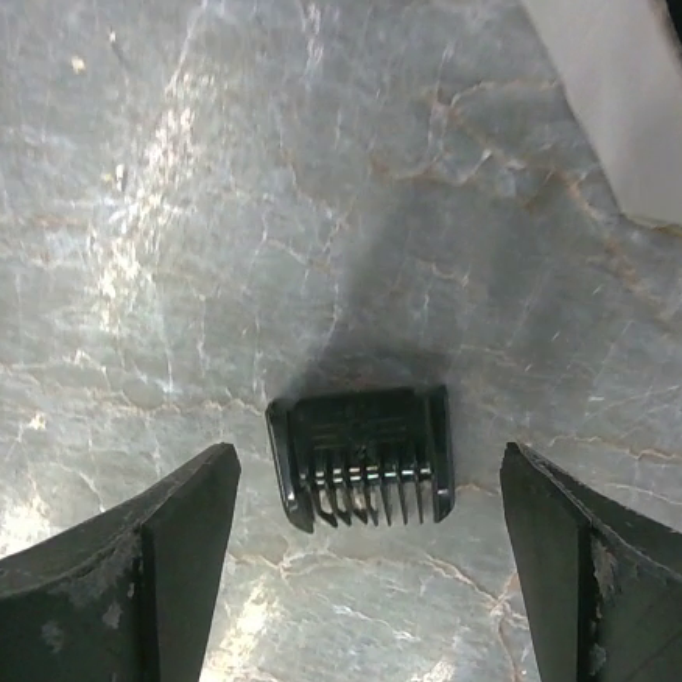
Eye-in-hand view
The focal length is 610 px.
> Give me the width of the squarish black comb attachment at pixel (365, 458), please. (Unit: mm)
47 millimeters
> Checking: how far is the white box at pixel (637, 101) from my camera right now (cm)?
10.9 centimeters
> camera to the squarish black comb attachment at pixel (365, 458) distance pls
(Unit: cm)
16.0 centimeters
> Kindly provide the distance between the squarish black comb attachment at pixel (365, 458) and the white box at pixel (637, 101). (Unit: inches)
4.0 inches
